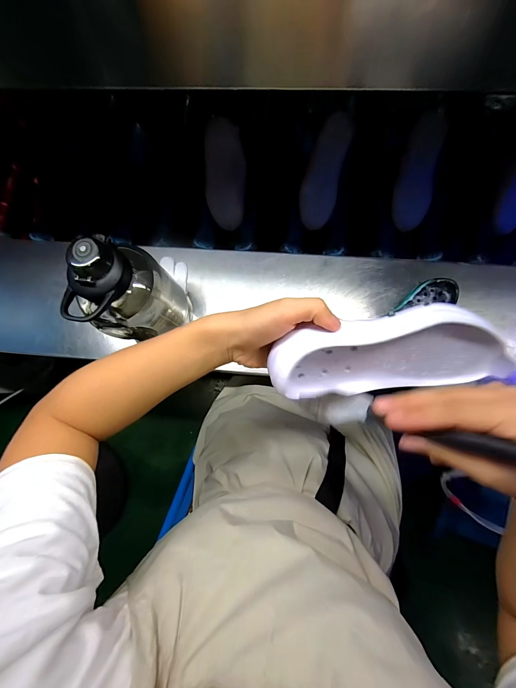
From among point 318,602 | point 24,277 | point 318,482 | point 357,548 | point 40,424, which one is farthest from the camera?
point 24,277

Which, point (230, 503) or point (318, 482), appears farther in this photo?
point (318, 482)

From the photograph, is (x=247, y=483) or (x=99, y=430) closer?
(x=99, y=430)

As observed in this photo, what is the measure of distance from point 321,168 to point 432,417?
568 millimetres

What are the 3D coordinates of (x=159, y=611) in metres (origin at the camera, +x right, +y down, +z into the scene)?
(-0.058, 0.157, 0.168)

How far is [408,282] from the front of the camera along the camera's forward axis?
0.532m

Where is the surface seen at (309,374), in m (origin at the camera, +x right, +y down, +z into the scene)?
(0.048, 0.029, 0.268)

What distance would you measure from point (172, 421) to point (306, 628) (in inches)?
41.43

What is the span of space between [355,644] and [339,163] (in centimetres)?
69.6

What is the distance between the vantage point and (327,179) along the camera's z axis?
594 millimetres

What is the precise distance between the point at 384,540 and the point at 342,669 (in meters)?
0.298

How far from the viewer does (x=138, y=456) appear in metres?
1.088

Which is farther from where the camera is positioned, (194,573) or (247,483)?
(247,483)

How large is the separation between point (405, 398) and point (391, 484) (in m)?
0.356

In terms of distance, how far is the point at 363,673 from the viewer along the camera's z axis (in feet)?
0.496

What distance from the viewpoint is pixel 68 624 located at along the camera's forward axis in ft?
0.475

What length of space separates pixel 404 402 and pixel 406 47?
2.234ft

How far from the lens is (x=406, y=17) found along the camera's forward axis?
0.495 metres

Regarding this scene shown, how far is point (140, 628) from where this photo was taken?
162 millimetres

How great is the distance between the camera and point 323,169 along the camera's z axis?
585 mm

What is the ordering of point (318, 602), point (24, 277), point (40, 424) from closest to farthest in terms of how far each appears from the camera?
point (318, 602) < point (40, 424) < point (24, 277)

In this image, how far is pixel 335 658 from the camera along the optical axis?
0.154m

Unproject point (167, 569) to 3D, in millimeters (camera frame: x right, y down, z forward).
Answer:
(-62, 155, 198)
